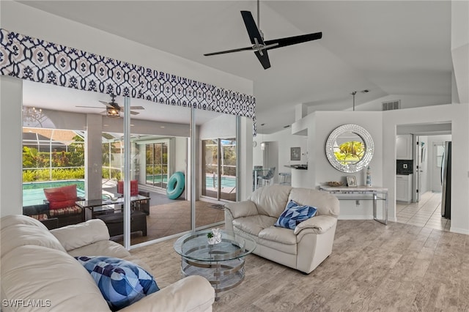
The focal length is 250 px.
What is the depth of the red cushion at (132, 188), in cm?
367.4
